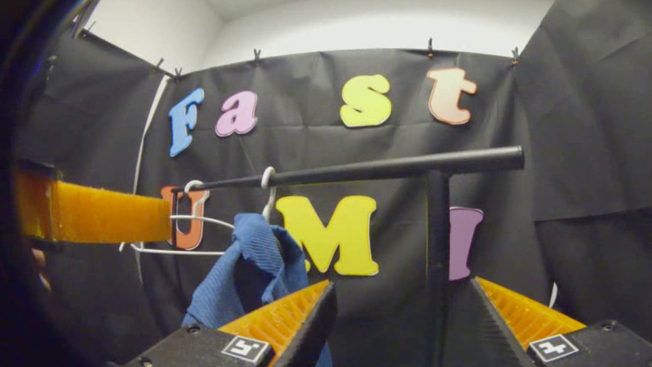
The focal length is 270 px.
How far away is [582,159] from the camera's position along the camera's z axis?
38.9 cm

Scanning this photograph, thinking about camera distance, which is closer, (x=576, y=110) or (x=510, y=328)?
(x=510, y=328)

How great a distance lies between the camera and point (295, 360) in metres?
0.081

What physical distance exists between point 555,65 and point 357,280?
3.308 feet

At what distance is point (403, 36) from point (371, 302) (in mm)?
1593

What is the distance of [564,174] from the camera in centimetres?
47.1

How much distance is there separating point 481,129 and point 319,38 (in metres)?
1.301

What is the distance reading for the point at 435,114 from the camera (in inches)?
30.68

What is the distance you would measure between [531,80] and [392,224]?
2.485 ft

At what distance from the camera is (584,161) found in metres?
0.382

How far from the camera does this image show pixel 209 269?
2.767 feet

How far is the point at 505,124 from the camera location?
0.719m

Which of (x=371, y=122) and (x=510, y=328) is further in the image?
(x=371, y=122)

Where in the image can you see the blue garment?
(245, 273)

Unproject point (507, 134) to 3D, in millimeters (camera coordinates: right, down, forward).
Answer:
(617, -201, 716)

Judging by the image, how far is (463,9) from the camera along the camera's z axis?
48.19 inches

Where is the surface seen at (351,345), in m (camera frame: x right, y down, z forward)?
(0.045, 0.684, 0.791)

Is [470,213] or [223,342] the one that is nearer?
[223,342]
